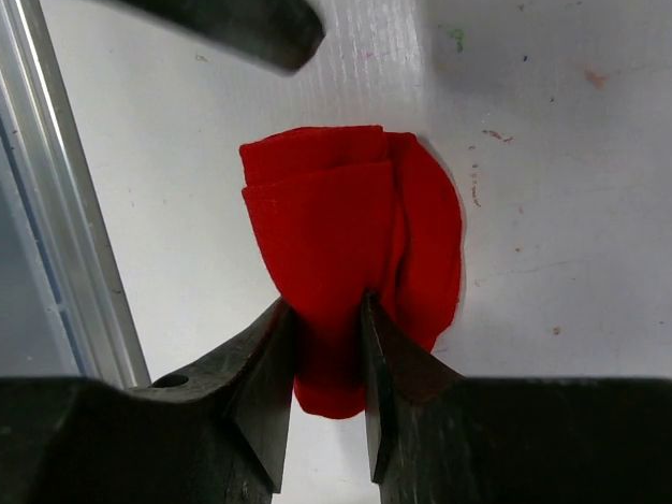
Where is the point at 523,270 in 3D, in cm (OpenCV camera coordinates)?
(5.8, 0.6, 13.0)

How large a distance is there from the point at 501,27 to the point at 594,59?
1.02 inches

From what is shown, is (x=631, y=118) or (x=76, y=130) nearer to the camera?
(x=631, y=118)

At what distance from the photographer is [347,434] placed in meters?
0.191

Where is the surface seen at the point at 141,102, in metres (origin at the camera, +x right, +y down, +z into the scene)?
(-0.094, -0.072, 0.203)

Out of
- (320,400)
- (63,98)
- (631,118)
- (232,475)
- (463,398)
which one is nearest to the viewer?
(463,398)

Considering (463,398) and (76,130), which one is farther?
(76,130)

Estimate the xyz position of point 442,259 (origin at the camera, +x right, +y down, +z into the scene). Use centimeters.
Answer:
(3.4, 0.2, 13.3)

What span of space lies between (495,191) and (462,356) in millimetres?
60

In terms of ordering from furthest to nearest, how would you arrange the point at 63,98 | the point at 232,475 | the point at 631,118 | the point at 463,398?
the point at 63,98, the point at 631,118, the point at 232,475, the point at 463,398

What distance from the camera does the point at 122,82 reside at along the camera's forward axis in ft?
0.678

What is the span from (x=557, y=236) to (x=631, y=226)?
0.061 ft

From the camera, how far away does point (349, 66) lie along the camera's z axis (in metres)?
0.142

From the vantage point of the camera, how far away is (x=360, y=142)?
0.118 m

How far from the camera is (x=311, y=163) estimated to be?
0.116 meters

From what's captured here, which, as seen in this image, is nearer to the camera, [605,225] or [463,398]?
[463,398]

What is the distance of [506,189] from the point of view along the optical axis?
0.126 meters

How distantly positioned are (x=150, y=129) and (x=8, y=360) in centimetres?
32.9

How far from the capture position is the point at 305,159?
0.116m

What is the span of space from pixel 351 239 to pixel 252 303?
0.093 meters

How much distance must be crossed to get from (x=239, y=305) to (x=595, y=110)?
0.163m

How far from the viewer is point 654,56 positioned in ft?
0.328

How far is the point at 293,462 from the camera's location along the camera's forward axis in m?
0.216
